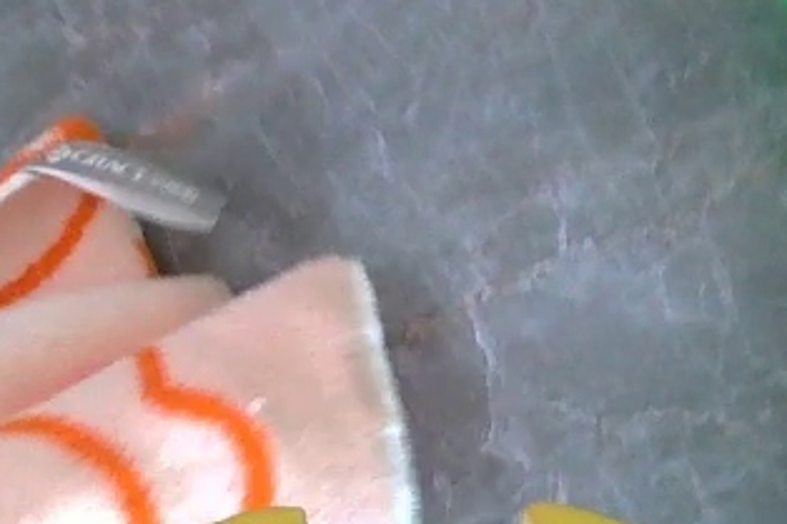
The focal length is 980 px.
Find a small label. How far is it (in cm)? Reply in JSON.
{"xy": [126, 186], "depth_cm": 30.7}
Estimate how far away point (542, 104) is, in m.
0.29
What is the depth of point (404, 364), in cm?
29.2
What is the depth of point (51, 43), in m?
0.35
